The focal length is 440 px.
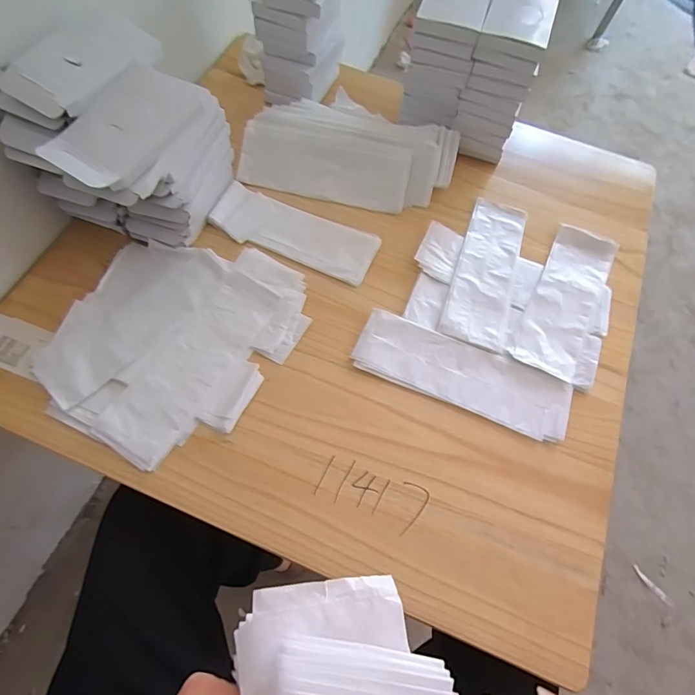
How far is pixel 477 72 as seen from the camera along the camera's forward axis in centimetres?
57.9

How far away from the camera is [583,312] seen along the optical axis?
573 millimetres

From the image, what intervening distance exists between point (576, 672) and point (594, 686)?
53.1 centimetres

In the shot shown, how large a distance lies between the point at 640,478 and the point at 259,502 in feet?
2.884

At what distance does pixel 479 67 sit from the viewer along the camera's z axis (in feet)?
1.881

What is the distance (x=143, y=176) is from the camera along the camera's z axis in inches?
17.63

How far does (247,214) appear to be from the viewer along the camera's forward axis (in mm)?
606

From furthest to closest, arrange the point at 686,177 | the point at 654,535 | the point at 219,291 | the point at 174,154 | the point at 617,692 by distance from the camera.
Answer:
the point at 686,177 > the point at 654,535 > the point at 617,692 > the point at 219,291 > the point at 174,154

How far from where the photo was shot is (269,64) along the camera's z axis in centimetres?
65.3

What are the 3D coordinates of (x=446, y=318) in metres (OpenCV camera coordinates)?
(0.128, -0.037, 0.563)

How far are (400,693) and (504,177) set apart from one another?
26.39 inches

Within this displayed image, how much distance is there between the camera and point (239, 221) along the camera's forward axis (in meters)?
0.601

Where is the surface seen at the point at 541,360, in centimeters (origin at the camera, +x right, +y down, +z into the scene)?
(24.2, 1.7, 54.4)

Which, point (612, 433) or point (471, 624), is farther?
point (612, 433)

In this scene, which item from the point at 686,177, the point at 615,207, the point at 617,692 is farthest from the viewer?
the point at 686,177

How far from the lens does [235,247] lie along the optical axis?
0.585 m

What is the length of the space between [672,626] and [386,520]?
0.777m

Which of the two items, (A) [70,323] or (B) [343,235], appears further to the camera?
(B) [343,235]

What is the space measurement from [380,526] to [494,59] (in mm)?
591

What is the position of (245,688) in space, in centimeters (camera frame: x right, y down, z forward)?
(-4.6, 15.3, 19.6)

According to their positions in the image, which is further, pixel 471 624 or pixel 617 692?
pixel 617 692

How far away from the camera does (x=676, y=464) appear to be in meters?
0.951

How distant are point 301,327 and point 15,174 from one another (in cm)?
36.0
